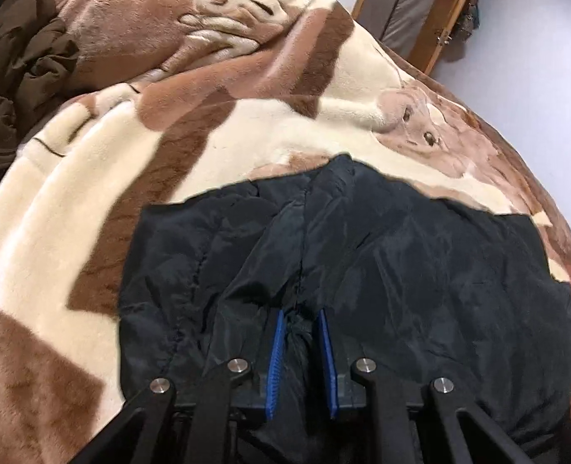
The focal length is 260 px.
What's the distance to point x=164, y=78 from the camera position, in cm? Maybe 33.0 cm.
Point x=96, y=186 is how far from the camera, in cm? 20.3 cm or so.
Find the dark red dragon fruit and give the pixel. This image doesn't seem to have a dark red dragon fruit in it.
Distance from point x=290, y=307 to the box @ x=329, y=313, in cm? No box in view, so I can't say.
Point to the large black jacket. x=406, y=263
